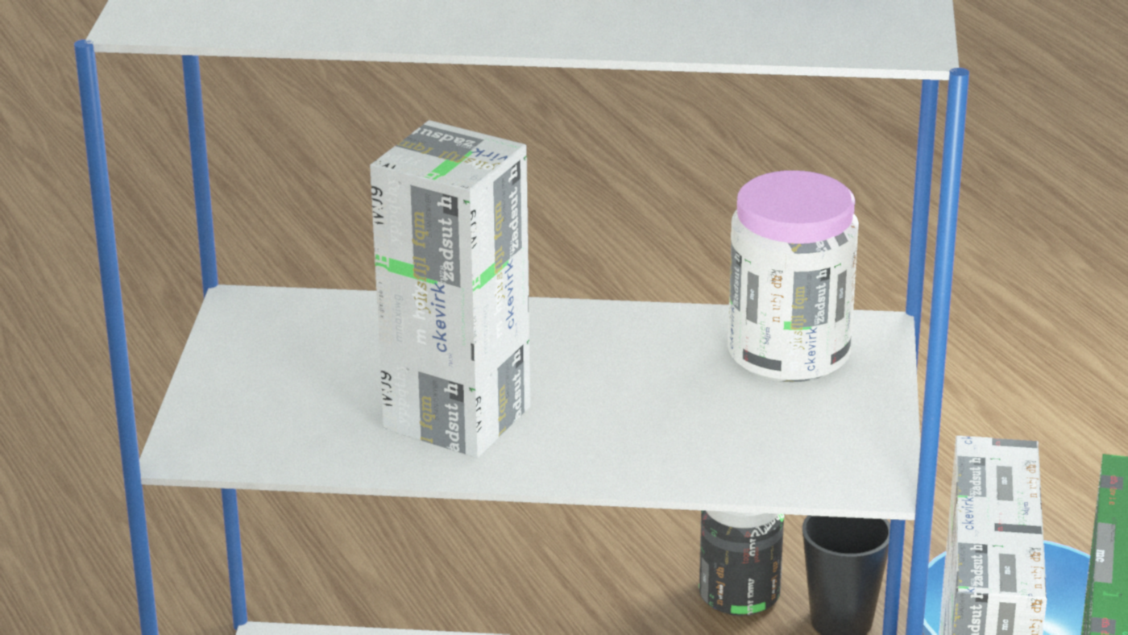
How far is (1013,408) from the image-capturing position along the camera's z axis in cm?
231.4

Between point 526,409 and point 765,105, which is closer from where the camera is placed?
point 526,409

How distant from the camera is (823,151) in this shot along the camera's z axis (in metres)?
2.739

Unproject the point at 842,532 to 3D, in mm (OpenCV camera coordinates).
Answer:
(219, 169, 2044)

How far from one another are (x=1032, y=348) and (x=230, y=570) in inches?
31.84

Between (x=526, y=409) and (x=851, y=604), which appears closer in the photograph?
(x=526, y=409)

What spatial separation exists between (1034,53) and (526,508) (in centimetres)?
104.8

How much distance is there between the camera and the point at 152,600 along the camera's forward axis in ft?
5.668

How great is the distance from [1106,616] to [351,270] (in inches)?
42.87

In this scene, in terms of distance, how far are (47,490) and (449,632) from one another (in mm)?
406

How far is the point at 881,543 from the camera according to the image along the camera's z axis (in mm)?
2023

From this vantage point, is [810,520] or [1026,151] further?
[1026,151]

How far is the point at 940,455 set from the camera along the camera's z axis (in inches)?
88.62

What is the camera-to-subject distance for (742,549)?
201.9cm

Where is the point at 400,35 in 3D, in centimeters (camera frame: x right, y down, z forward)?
(-9.6, -16.6, 152.7)

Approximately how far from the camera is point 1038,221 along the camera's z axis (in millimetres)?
2608

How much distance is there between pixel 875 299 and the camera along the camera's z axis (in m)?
2.478
